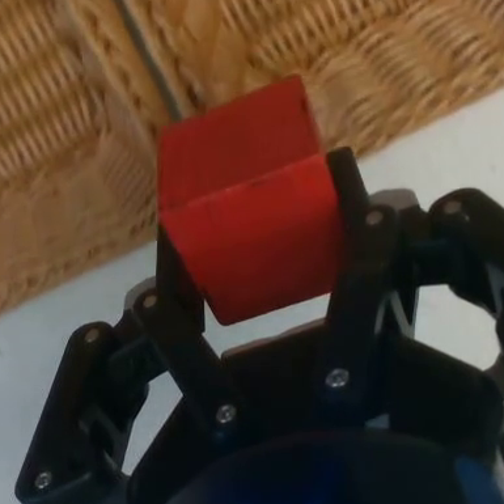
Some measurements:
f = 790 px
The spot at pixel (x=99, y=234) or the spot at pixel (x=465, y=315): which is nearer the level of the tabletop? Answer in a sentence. The spot at pixel (x=465, y=315) is lower.
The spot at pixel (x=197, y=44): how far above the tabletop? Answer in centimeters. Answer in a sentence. It's 3.5 centimeters up.
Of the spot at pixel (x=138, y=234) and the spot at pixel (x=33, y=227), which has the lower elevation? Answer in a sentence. The spot at pixel (x=33, y=227) is lower.
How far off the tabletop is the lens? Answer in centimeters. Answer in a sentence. It's 38.2 centimeters up.
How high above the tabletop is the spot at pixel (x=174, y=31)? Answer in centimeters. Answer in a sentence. It's 5.0 centimeters up.
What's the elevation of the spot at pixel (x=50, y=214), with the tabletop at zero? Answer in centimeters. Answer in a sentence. Its height is 2.0 centimeters.
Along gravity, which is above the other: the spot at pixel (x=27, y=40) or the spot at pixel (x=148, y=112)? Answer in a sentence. It's the spot at pixel (x=148, y=112).
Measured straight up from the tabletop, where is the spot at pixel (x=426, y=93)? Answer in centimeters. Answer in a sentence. Its height is 4.5 centimeters.
